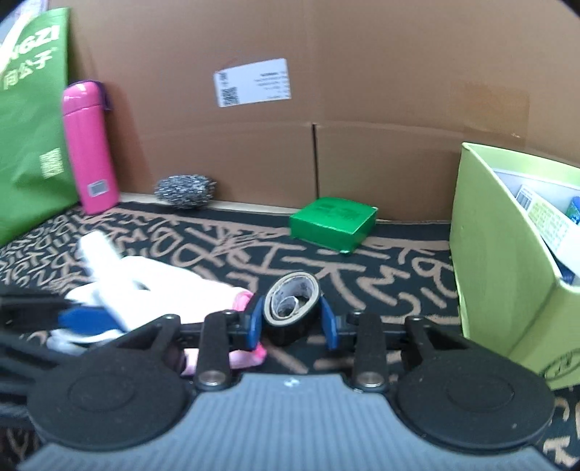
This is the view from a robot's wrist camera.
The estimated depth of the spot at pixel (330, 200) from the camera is 257 millimetres.
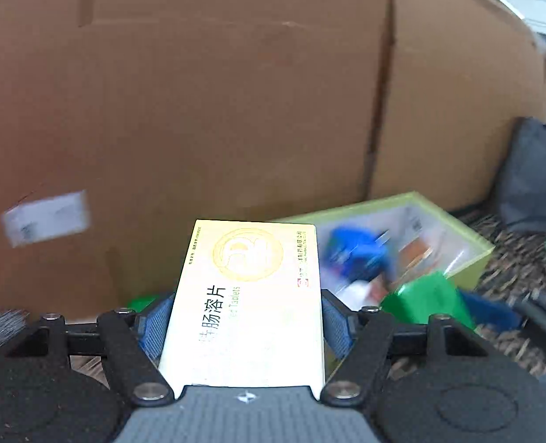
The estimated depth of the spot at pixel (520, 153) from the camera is 540 millimetres.
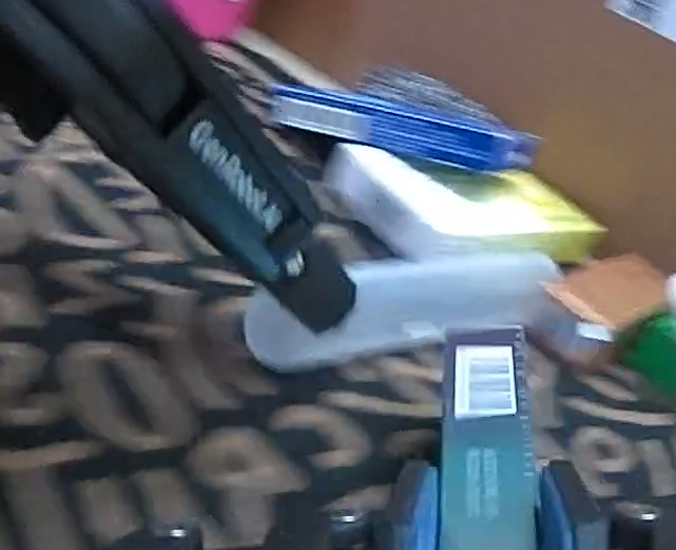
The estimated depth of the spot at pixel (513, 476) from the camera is 132 millimetres.
